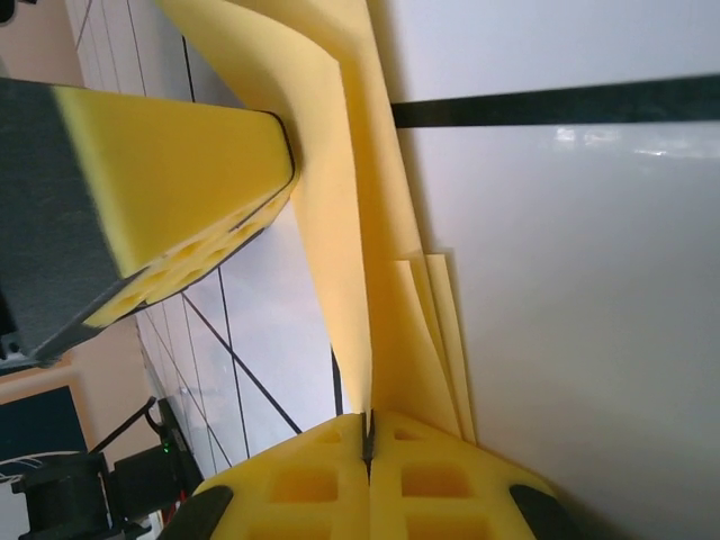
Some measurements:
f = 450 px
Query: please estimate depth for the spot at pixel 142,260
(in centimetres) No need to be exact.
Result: Roughly 8 cm.
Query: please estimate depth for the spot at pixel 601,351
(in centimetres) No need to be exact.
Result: Roughly 5 cm.
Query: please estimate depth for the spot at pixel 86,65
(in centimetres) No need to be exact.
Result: Roughly 49 cm.
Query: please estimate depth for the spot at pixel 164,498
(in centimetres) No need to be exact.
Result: Roughly 44 cm.
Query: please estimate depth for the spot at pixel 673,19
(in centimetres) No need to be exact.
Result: Roughly 4 cm.
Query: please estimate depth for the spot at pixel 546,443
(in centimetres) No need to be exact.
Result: Roughly 6 cm.
